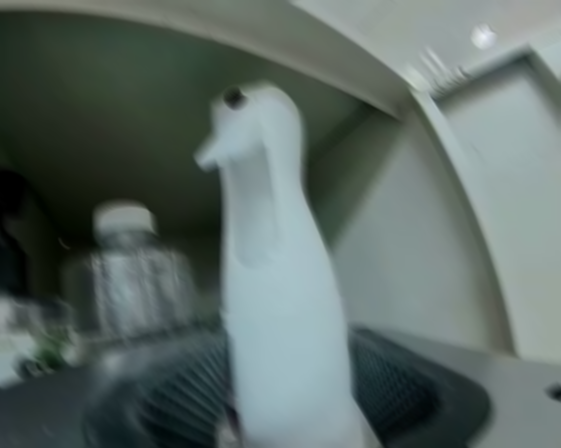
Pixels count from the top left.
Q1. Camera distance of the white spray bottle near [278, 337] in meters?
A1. 0.083 m.

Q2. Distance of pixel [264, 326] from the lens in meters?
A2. 0.085 m.

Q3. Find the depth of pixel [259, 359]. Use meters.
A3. 0.084 m.

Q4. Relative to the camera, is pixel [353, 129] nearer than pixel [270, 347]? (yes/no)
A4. No.

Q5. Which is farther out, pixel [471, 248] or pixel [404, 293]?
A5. Pixel [404, 293].

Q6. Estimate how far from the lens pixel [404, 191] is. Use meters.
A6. 0.181 m.

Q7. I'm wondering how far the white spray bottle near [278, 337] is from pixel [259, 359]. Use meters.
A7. 0.012 m.

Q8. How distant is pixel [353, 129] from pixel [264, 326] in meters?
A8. 0.196 m.

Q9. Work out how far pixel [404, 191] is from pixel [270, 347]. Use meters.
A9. 0.160 m.

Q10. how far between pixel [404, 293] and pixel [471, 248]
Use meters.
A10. 0.067 m.

